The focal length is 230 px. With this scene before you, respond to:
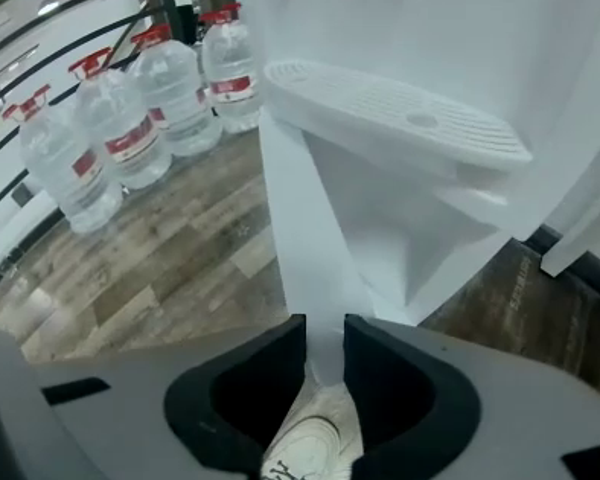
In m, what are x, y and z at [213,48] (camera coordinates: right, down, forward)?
(-0.361, -0.741, 0.696)

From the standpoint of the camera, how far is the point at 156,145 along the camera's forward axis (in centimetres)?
80.7

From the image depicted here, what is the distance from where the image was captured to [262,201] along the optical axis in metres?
0.727

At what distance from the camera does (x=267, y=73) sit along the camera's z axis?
0.583 feet

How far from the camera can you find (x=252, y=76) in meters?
0.820

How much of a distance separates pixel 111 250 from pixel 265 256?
0.575 meters

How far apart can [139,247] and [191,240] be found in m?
0.200

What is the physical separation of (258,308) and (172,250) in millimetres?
337

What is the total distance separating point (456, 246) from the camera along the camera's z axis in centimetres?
21.0

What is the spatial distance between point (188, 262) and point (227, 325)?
227 millimetres

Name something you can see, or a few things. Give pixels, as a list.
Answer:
- white plastic water dispenser (550, 12)

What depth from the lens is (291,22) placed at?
154mm

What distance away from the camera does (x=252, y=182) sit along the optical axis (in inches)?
31.00

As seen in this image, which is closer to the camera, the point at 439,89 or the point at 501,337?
the point at 439,89

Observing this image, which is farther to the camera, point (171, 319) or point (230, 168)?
point (230, 168)

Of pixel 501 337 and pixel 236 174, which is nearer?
pixel 501 337

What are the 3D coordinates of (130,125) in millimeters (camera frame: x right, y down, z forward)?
(-621, -386, 665)

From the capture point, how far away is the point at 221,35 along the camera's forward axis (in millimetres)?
663
